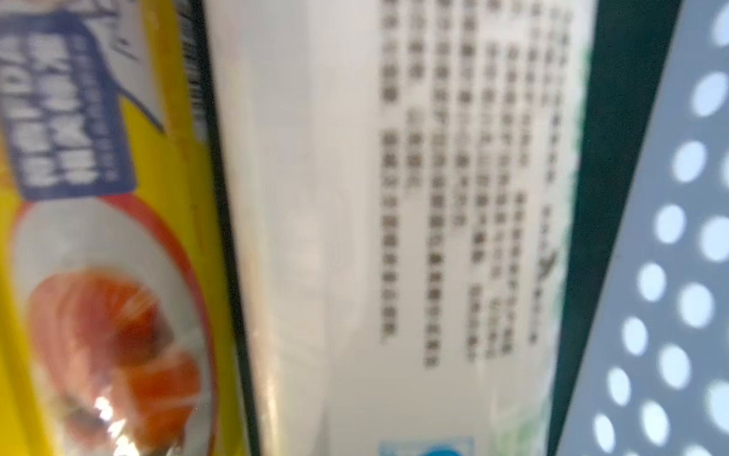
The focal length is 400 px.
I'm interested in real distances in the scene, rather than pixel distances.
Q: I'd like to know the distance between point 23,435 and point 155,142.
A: About 2.6 inches
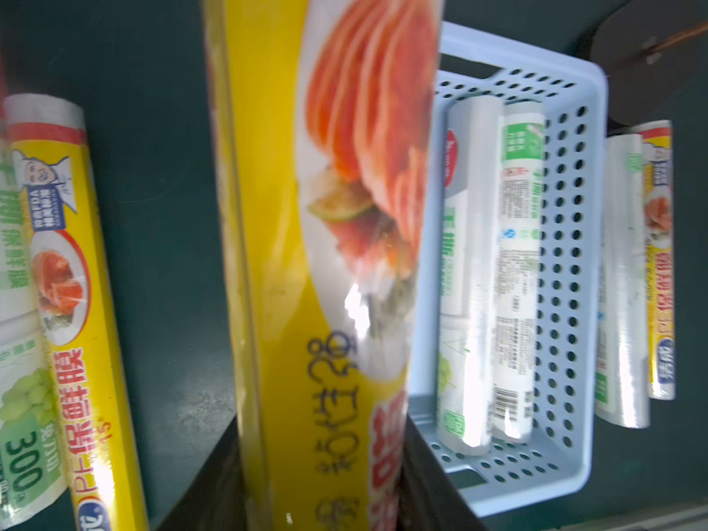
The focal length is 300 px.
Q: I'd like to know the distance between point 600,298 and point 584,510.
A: About 9.9 inches
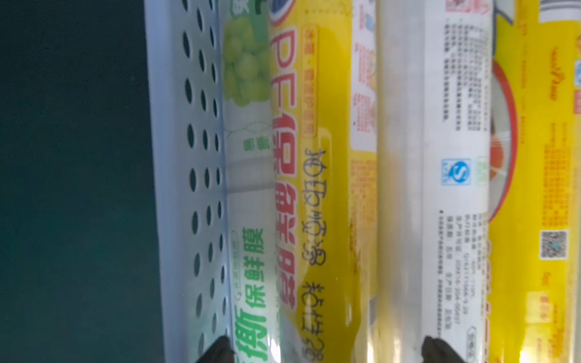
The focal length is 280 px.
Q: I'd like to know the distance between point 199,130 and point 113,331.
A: About 5.2 inches
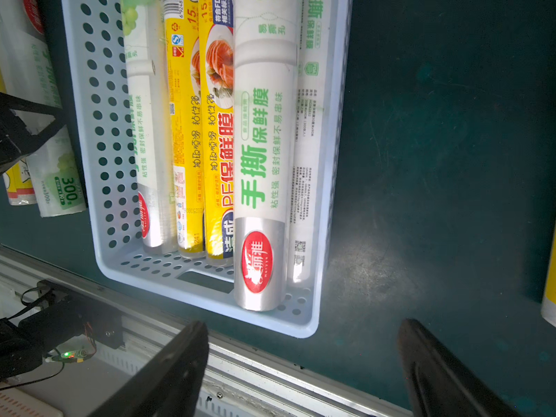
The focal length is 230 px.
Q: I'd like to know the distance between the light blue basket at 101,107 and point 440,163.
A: About 13.4 inches
